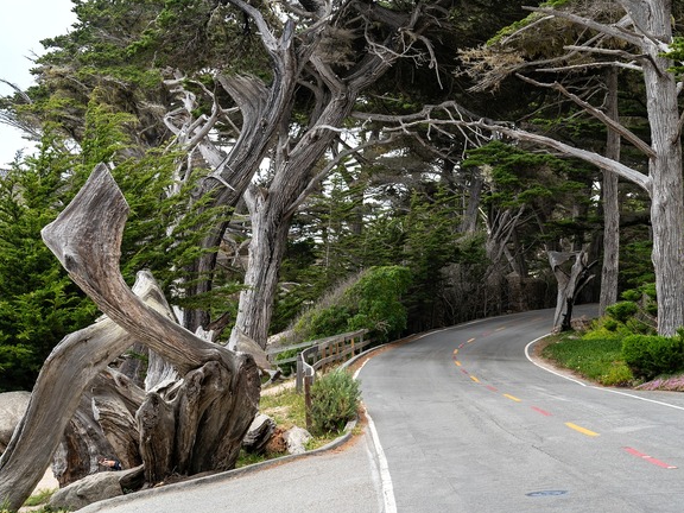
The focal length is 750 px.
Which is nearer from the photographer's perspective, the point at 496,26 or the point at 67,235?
the point at 67,235

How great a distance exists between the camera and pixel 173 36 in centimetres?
2164

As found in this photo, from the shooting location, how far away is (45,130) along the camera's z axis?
627 inches

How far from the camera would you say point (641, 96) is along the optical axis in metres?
34.6

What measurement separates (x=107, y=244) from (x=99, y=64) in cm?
1857

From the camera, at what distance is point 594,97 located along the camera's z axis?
33319mm

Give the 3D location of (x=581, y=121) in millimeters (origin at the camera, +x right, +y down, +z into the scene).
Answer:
(9775, -5508, 30191)

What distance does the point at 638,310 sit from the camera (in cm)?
2828

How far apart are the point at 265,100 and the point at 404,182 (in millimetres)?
21479

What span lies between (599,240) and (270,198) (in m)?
27.2

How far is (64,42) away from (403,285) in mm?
17467

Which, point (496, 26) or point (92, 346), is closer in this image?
point (92, 346)

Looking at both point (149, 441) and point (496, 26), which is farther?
point (496, 26)

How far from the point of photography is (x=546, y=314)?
49.0 metres

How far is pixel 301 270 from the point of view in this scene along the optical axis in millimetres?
38185

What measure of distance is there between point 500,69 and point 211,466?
15869 millimetres

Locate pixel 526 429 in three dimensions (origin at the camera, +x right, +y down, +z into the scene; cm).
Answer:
(313, 293, 1256)

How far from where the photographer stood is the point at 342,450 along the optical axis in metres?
12.0

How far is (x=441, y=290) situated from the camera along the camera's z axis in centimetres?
4460

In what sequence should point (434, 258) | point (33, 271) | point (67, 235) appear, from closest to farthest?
1. point (67, 235)
2. point (33, 271)
3. point (434, 258)

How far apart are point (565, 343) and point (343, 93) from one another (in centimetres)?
1317

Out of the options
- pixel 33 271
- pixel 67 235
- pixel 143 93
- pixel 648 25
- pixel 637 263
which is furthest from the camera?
pixel 637 263

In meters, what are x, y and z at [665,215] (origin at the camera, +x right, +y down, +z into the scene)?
(9.27, -1.17, 21.04)
